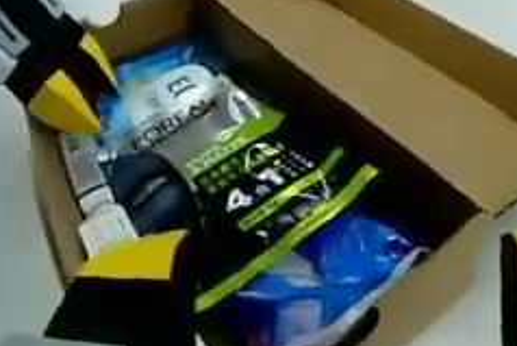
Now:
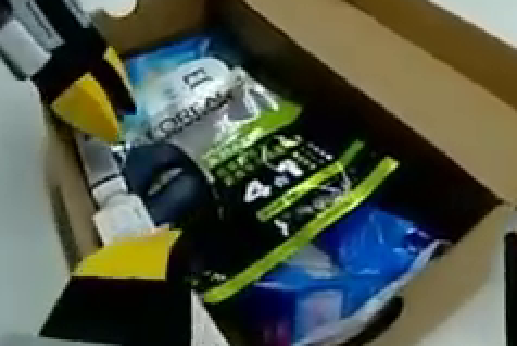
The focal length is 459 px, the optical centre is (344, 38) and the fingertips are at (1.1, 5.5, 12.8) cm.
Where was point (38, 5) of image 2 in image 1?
[2, 11]
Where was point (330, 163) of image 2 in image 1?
[311, 171]
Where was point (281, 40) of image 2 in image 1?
[262, 47]
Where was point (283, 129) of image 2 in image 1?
[265, 137]
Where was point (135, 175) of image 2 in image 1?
[121, 184]
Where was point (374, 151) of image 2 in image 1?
[354, 158]
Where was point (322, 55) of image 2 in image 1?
[302, 62]
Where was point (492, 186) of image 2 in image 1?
[470, 193]
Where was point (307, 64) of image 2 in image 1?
[287, 71]
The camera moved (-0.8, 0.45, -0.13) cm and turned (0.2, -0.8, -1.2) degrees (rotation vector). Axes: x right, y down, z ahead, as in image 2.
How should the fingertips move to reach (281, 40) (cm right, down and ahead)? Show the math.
Match in image 1: (262, 47)
Lens distortion: small
Without the rotation = (262, 47) rotated by (-0.2, 0.8, 1.2) degrees = (268, 47)
Shift in x = 268 - 281 = -13 px
Pixels from centre = 268 - 344 = -76 px
Depth = (focal length * move right - pixels from centre * move ahead) / shift = (459 * (-0.8) - (-76) * (-0.13)) / (-13) = (-367.2 - 9.88) / (-13) = -377.08 / (-13) = 29.0 cm
Right of the camera = (x - centre x) * depth / focal length = (281 - 344) * 29.0 / 459 = -4.0 cm
Down from the camera = (y - centre y) * depth / focal length = (40 - 38) * 29.0 / 459 = 0.1 cm
Offset = (right, down, depth) - fingertips = (-4.0, 0.1, 29.0) - (1.1, 5.5, 12.8) = (-5.1, -5.4, 16.2) cm
Would the fingertips close on that exact spot? no
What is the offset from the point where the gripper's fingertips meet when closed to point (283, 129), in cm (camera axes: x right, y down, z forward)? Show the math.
Match in image 1: (265, 137)
Lens distortion: small
Without the rotation = (265, 137) rotated by (-0.2, 0.8, 1.2) degrees = (269, 137)
Shift in x = 269 - 283 = -14 px
Pixels from centre = 269 - 344 = -75 px
Depth = (focal length * move right - pixels from centre * move ahead) / shift = (459 * (-0.8) - (-75) * (-0.13)) / (-14) = (-367.2 - 9.75) / (-14) = -376.95 / (-14) = 26.9 cm
Right of the camera ~ -3.7 cm
Down from the camera ~ 5.5 cm
Offset = (right, down, depth) - fingertips = (-3.7, 5.5, 26.9) - (1.1, 5.5, 12.8) = (-4.8, 0.0, 14.1) cm
Would the fingertips close on that exact spot? no
